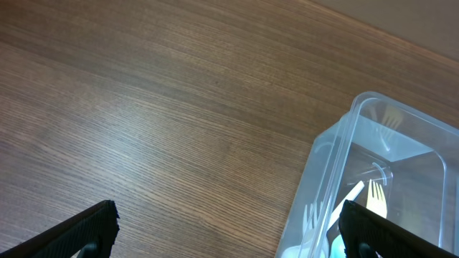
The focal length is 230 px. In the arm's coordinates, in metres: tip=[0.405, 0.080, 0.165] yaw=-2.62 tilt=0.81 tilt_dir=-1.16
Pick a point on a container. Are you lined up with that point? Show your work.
Container: pixel (388, 145)
Spot straight below the gripper: (210, 212)
Error right in the image ~ 0.205 m
Error up in the image ~ 0.075 m
Image right, in the arm's axes = (cos(yaw), sin(yaw)) = (cos(-2.62), sin(-2.62)) = (-0.867, -0.498)
Image up, in the arm's axes = (-sin(yaw), cos(yaw)) = (0.498, -0.867)
Move = error right * image right + error up * image up = 0.205 * (-0.867, -0.498) + 0.075 * (0.498, -0.867) = (-0.140, -0.167) m
New position = tip + move = (0.405, 0.080) + (-0.140, -0.167) = (0.265, -0.087) m
Distance to move = sqrt((-0.140)**2 + (-0.167)**2) = 0.218 m
Lined up (within 0.02 m)? 0.218 >= 0.02, so no
